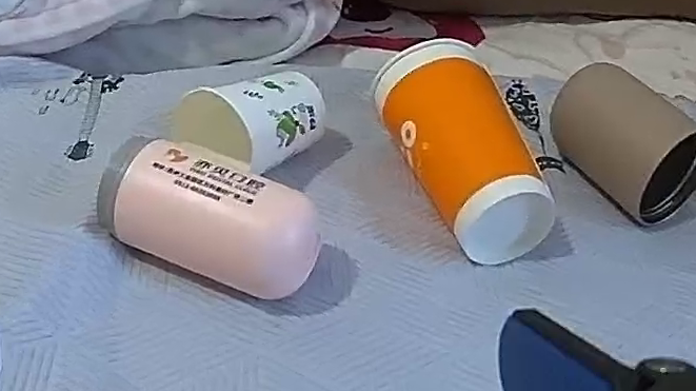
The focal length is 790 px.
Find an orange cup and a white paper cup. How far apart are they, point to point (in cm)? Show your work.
Orange cup: pixel (450, 122), depth ≈ 45.9 cm
White paper cup: pixel (257, 122), depth ≈ 45.8 cm
Difference in the image plane ≈ 11.5 cm
Depth difference = 45.9 - 45.8 = 0.1 cm
Straight-line distance = sqrt(difference in the image plane^2 + depth difference^2) = sqrt(11.5^2 + 0.1^2) = 11.5 cm
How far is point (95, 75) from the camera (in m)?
0.630
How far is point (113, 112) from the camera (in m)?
0.556
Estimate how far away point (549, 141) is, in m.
0.550
